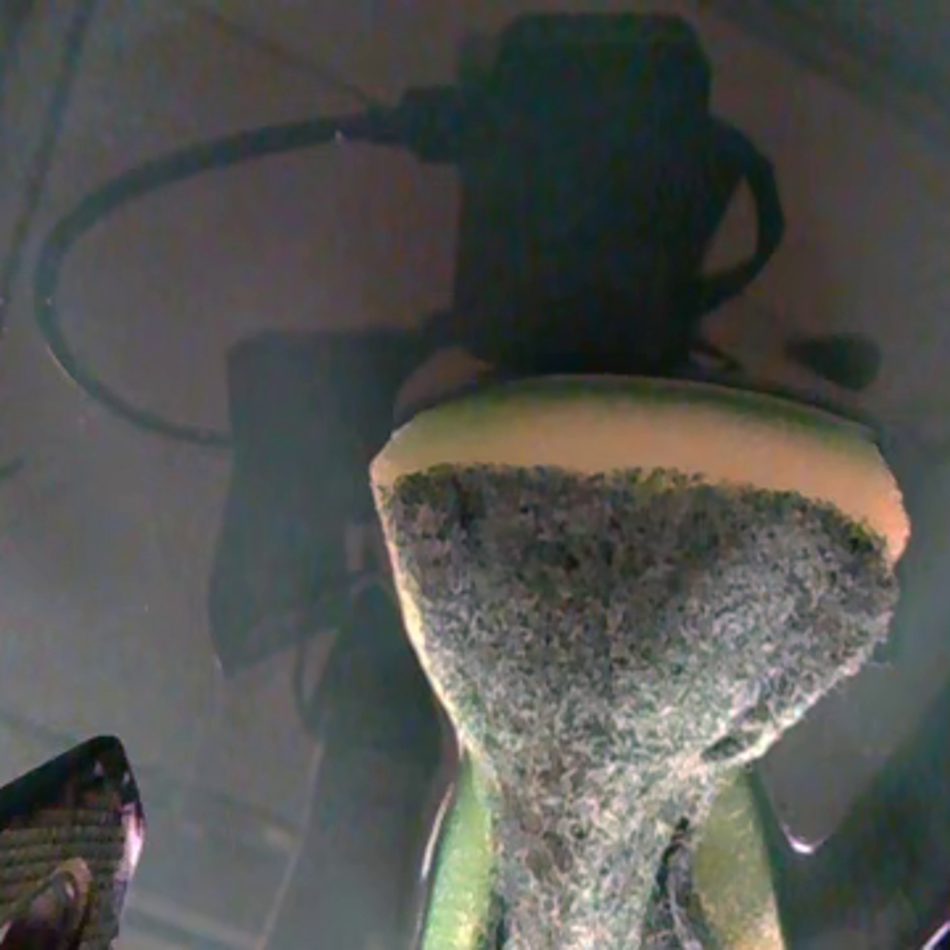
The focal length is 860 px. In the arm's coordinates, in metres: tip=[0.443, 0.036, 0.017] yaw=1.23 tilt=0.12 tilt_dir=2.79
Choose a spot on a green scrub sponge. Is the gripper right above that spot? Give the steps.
Green scrub sponge: pixel (629, 608)
Going straight down, the gripper lands at: (555, 780)
Error right in the image ~ 0.007 m
Error up in the image ~ 0.024 m
Image right, in the arm's axes = (cos(yaw), sin(yaw)) = (cos(1.23), sin(1.23)) = (0.334, 0.942)
Image up, in the arm's axes = (-sin(yaw), cos(yaw)) = (-0.942, 0.334)
Move = error right * image right + error up * image up = 0.007 * (0.334, 0.942) + 0.024 * (-0.942, 0.334) = (-0.020, 0.015) m
Goal = tip + move = (0.443, 0.036) + (-0.020, 0.015) = (0.423, 0.051) m
Length of the move = sqrt((-0.020)**2 + 0.015**2) = 0.025 m
Lined up (within 0.02 m)? 0.025 >= 0.02, so no
